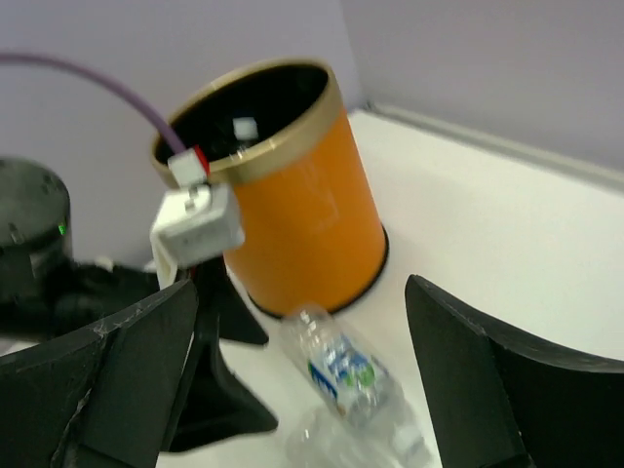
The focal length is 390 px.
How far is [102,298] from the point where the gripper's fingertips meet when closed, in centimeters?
15.2

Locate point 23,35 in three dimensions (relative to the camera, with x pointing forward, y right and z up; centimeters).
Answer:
(51.2, -38.9, 27.0)

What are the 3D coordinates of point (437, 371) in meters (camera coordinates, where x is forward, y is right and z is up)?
(0.112, 0.036, -0.040)

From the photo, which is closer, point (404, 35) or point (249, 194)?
point (249, 194)

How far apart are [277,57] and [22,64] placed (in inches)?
15.60

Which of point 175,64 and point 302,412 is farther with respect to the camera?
point 175,64

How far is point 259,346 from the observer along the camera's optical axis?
35.5 centimetres

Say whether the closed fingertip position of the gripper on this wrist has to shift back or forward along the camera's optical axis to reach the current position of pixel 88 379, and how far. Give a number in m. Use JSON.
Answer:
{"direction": "back", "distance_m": 0.070}

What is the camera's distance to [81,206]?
646mm

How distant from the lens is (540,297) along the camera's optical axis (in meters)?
0.440

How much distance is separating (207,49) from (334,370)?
21.91 inches

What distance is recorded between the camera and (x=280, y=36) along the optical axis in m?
0.703

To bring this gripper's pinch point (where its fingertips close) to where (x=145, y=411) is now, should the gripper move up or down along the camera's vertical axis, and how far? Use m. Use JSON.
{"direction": "down", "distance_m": 0.029}

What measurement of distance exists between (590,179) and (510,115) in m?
0.159

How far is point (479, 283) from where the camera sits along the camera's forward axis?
477 millimetres

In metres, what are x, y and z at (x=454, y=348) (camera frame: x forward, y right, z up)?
(0.098, 0.036, -0.029)

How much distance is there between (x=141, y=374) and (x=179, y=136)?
16.45 inches

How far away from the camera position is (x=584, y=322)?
0.406 metres

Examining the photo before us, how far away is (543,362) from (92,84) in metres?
0.683

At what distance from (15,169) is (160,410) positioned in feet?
0.508

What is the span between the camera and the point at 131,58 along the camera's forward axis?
1.935 ft

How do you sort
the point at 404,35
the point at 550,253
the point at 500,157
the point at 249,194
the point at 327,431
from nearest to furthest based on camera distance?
1. the point at 249,194
2. the point at 327,431
3. the point at 550,253
4. the point at 500,157
5. the point at 404,35

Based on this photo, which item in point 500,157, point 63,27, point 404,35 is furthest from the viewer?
point 404,35

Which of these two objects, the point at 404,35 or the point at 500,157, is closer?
the point at 500,157

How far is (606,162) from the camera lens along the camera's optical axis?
1.774 feet

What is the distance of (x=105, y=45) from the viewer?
56.6cm

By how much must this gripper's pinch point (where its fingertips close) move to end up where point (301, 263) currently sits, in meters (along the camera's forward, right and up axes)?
(0.293, -0.009, -0.012)
